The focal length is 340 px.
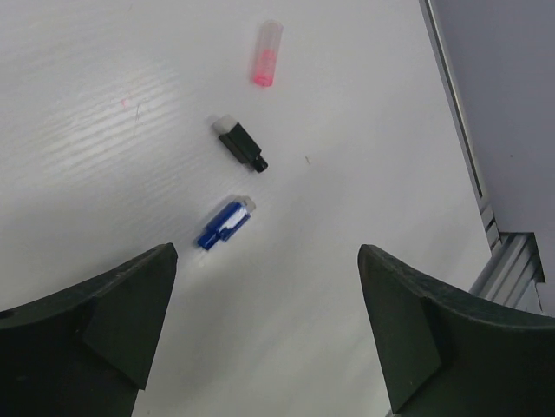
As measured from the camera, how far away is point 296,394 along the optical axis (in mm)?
249

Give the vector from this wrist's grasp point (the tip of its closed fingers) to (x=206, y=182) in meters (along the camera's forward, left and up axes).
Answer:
(0.050, 0.037, 0.034)

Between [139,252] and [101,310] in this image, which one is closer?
[101,310]

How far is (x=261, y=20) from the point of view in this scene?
0.215 meters

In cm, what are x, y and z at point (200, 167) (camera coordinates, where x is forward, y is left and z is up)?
(19.7, 4.6, 2.7)

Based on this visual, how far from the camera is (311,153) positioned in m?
0.244

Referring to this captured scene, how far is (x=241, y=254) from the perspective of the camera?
0.707 feet

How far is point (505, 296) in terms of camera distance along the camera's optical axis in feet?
1.451

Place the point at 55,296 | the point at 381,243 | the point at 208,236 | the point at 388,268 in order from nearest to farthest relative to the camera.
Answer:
the point at 55,296, the point at 388,268, the point at 208,236, the point at 381,243

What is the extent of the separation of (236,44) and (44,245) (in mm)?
152

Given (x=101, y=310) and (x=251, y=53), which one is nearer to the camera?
(x=101, y=310)

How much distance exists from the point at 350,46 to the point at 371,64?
2.6 centimetres

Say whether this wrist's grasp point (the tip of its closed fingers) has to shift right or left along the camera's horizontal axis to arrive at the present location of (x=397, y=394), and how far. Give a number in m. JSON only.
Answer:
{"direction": "right", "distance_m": 0.042}

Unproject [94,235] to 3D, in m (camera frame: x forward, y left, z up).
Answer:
(0.167, 0.092, -0.011)

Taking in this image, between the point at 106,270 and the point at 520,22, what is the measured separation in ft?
1.350

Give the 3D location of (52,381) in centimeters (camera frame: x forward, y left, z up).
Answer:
(7.0, 4.8, -3.5)

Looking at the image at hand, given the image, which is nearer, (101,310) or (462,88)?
(101,310)

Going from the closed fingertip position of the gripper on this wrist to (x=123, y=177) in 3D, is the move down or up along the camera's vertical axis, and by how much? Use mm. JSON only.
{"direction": "up", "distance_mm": 35}

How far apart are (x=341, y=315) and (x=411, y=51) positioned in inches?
9.42

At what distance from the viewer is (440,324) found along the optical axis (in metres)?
0.075

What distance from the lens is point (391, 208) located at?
299 millimetres

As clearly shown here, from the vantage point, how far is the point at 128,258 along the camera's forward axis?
0.177 metres

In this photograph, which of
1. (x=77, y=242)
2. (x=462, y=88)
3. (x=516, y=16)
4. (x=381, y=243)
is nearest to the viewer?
(x=77, y=242)

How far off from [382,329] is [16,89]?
0.181m

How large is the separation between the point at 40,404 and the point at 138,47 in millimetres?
165

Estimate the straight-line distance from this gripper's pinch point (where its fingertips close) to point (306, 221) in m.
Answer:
0.099

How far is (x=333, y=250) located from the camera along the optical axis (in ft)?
0.857
